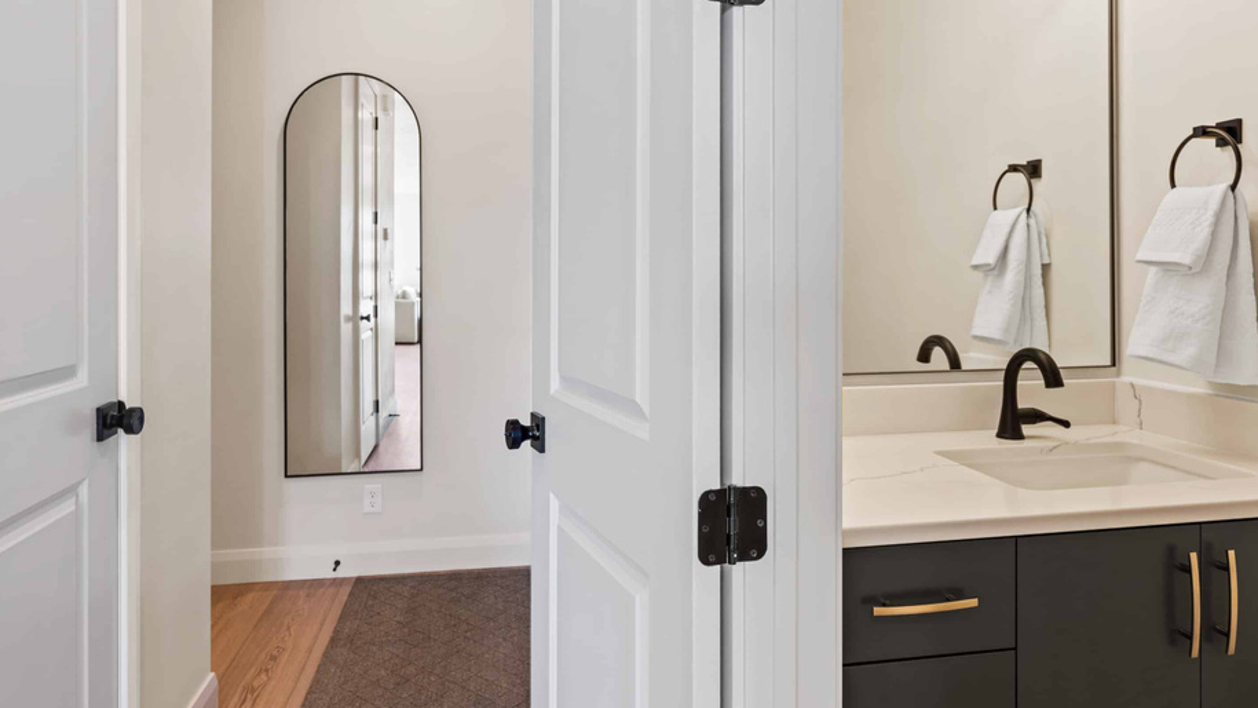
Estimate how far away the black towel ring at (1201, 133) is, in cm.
166.4
